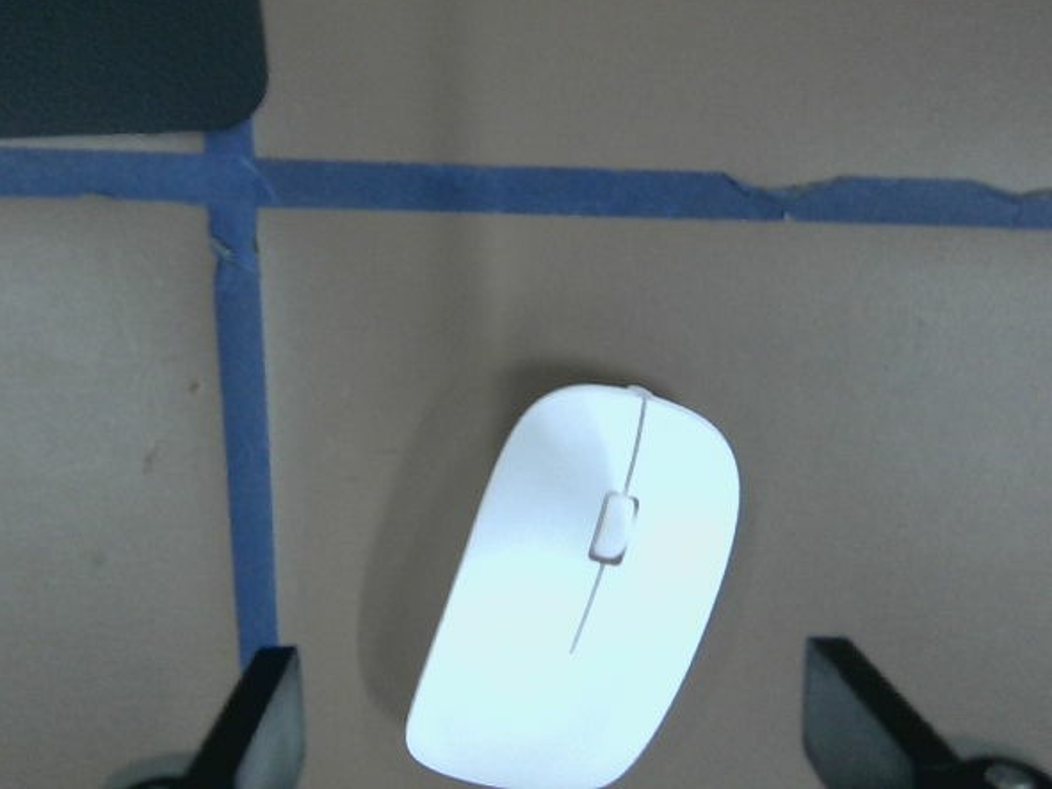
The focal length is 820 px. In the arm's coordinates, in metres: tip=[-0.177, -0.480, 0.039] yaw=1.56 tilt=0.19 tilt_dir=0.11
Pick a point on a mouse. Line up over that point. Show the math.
Mouse: pixel (566, 638)
Where the gripper would land: (539, 601)
Offset right in the image ≈ 0.006 m
Offset up in the image ≈ -0.010 m
Image right, in the arm's axes = (cos(yaw), sin(yaw)) = (cos(1.56), sin(1.56)) = (0.011, 1.000)
Image up, in the arm's axes = (-sin(yaw), cos(yaw)) = (-1.000, 0.011)
Move = offset right * image right + offset up * image up = 0.006 * (0.011, 1.000) + (-0.010) * (-1.000, 0.011) = (0.010, 0.006) m
Target = tip + move = (-0.177, -0.480) + (0.010, 0.006) = (-0.167, -0.474) m
Distance to move = sqrt(0.010^2 + 0.006^2) = 0.012 m
Lined up already (within 0.02 m)? 0.012 < 0.02, so yes
